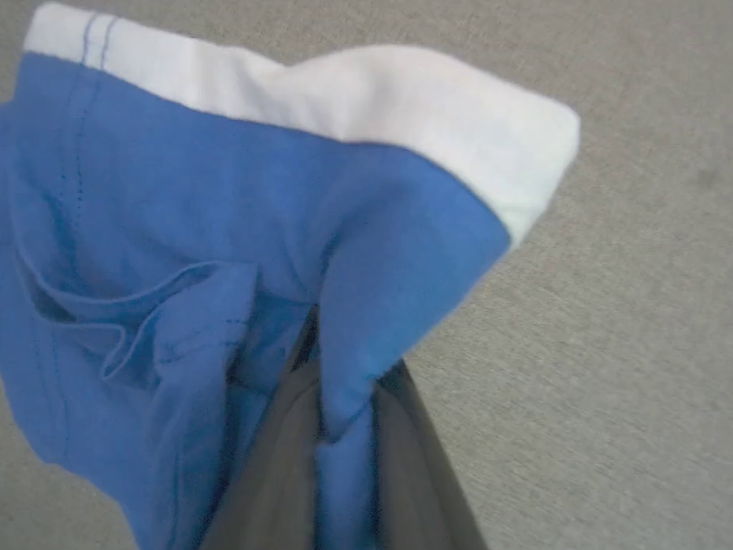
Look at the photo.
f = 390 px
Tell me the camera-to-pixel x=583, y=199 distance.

around 0.177 m

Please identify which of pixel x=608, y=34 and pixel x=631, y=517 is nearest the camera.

pixel x=631, y=517

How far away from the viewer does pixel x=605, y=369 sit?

around 0.170 m

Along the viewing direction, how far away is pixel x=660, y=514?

around 0.169 m

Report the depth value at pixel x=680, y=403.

around 0.174 m

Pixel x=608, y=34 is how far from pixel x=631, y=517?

around 0.219 m

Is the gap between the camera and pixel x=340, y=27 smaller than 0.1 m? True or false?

false

